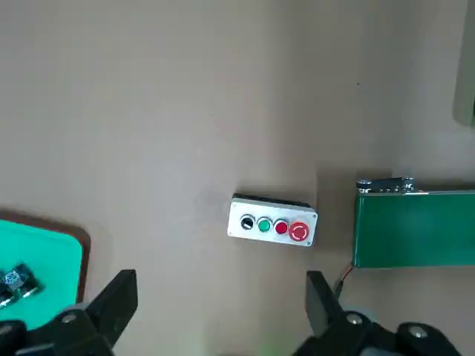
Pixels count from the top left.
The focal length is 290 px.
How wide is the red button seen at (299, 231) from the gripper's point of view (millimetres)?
~38 mm

